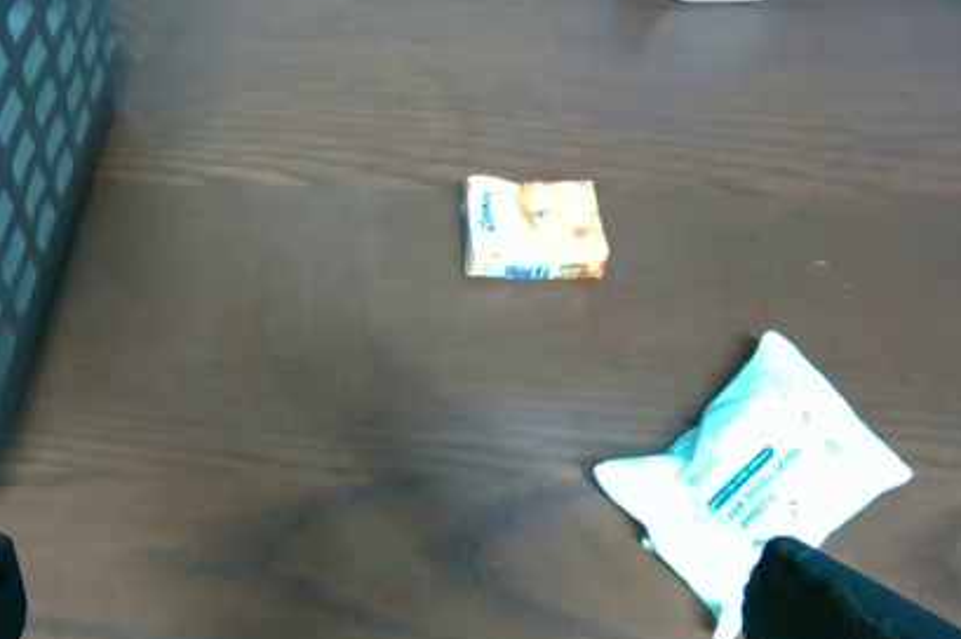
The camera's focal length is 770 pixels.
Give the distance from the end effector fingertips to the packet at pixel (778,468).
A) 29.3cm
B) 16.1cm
A) 29.3cm
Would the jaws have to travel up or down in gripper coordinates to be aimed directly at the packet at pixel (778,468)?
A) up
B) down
B) down
